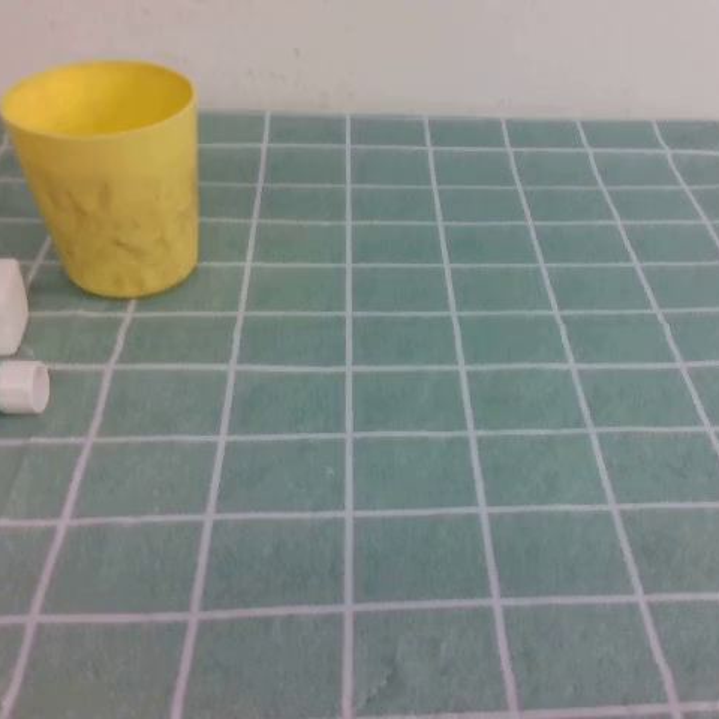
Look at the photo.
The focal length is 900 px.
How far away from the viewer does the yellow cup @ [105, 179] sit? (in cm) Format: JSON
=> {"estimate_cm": 36.9}
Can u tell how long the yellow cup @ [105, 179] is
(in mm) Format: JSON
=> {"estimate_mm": 107}
